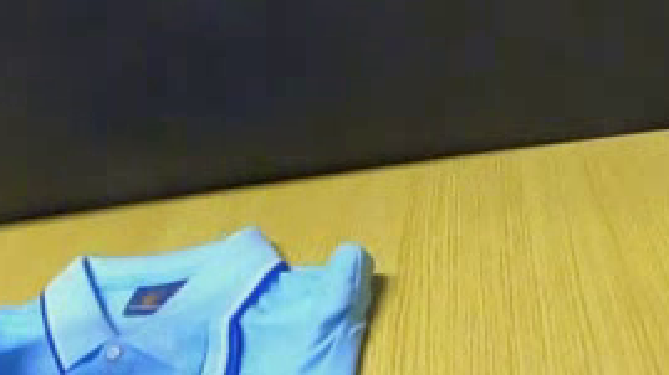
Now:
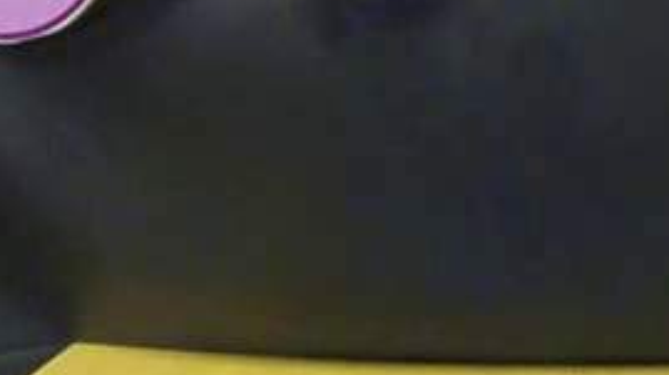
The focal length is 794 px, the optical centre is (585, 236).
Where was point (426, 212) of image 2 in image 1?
[81, 59]
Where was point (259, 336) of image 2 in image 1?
out of view
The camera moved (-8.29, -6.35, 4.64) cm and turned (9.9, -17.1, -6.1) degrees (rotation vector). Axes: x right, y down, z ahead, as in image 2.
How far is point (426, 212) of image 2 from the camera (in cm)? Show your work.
In image 1: (81, 59)
Lens distortion: too large to triangulate
Depth by eye ~ 53.0 cm
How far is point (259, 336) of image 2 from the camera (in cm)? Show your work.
In image 1: out of view, so can't triangulate
Depth by eye ~ 61.3 cm
